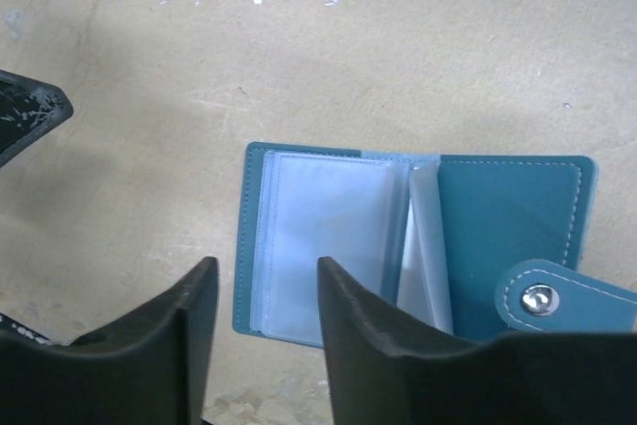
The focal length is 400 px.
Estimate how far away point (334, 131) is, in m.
0.20
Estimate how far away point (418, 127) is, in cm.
18.8
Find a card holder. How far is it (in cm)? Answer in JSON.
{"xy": [396, 216], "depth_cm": 18.8}
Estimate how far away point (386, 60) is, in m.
0.19
